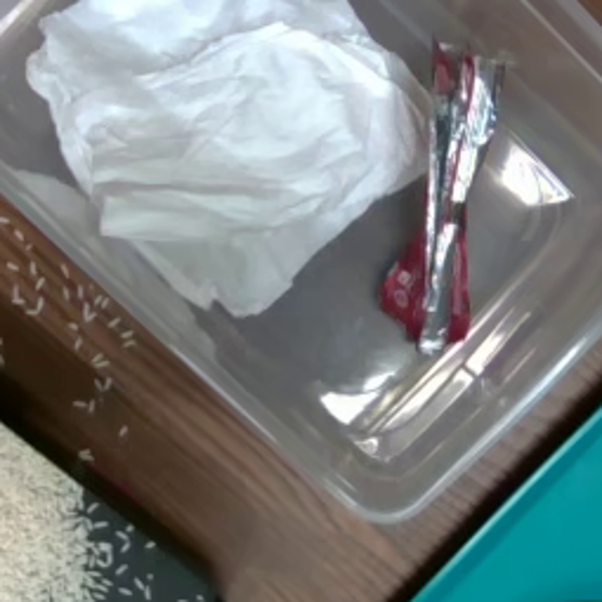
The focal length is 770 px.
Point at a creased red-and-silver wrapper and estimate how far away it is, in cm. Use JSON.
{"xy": [423, 298], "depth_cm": 33.4}
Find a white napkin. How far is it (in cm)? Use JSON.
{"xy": [239, 114], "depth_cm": 32.8}
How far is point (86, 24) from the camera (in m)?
0.341
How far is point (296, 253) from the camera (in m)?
0.344
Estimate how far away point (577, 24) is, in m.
0.267
